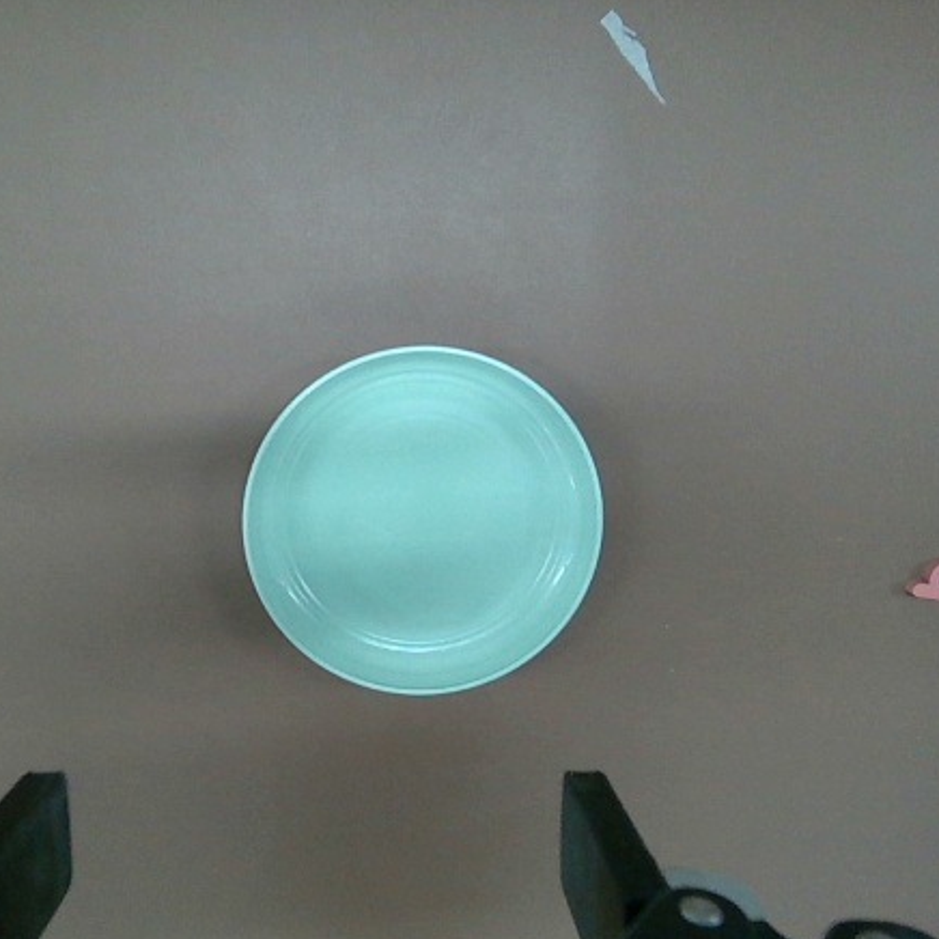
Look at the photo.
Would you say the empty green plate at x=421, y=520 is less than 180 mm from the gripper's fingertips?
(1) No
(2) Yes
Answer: 1
